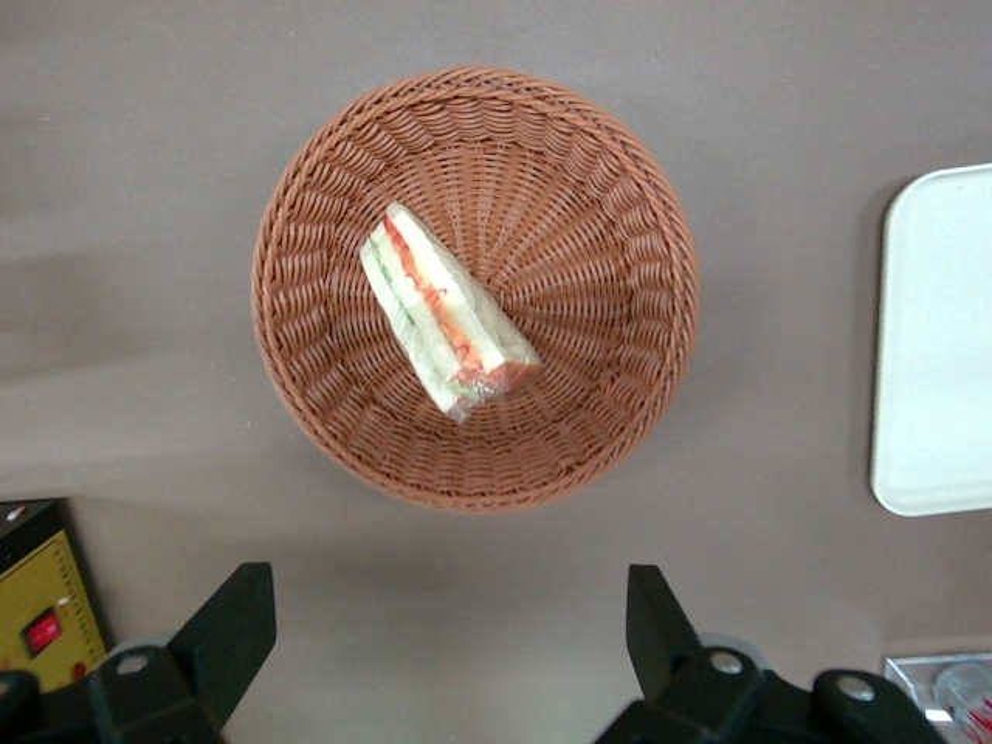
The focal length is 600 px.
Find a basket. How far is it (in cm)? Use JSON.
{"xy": [619, 200], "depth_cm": 39.0}
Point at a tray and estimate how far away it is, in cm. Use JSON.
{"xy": [930, 340], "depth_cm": 44.6}
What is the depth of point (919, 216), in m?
0.420
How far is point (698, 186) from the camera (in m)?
0.419
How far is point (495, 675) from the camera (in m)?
0.549
